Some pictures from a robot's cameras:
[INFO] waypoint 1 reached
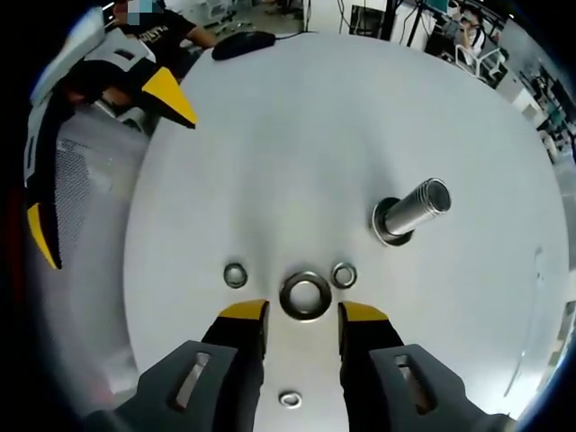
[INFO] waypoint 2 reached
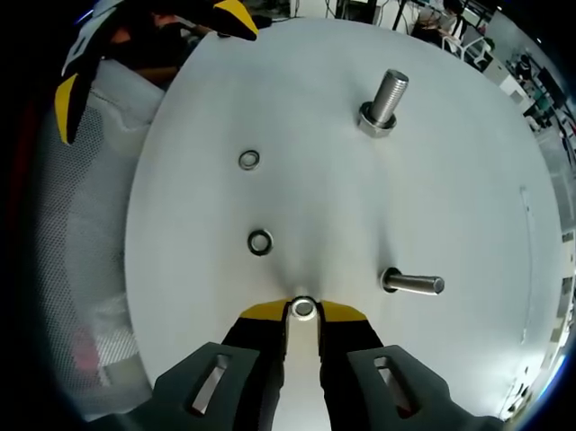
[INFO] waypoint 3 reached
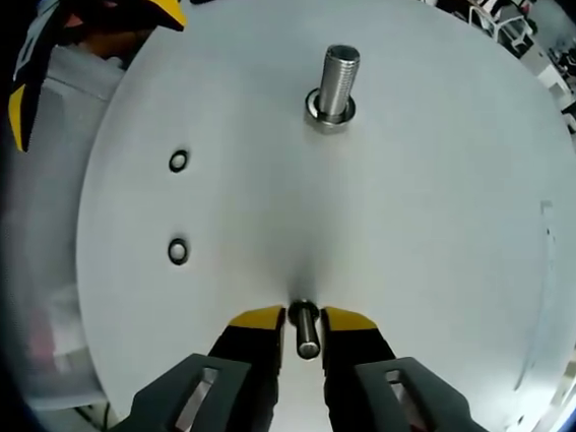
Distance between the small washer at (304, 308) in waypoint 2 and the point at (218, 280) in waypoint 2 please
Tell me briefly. Just about 2.6 inches.
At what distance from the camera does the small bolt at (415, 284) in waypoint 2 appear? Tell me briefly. Maybe 3.2 inches.
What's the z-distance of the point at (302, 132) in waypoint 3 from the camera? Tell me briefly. Roughly 5.9 inches.
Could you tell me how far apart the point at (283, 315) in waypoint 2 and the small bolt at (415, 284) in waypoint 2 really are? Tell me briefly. About 2.8 inches.
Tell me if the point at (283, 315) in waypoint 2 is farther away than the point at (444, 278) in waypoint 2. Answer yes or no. No.
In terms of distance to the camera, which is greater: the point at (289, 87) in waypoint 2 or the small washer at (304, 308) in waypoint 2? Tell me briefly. The point at (289, 87) in waypoint 2.
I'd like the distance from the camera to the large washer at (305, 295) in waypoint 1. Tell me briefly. Roughly 4.9 inches from the viewpoint.
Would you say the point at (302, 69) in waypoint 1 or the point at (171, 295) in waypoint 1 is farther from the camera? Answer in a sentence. It would be the point at (302, 69) in waypoint 1.
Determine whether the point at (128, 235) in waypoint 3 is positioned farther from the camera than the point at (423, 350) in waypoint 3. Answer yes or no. Yes.
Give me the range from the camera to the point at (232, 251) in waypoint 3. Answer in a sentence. The depth is 5.4 inches.
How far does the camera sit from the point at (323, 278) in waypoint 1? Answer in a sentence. That's 5.0 inches.
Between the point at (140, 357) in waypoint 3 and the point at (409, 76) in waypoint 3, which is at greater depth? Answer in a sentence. The point at (409, 76) in waypoint 3 is deeper.
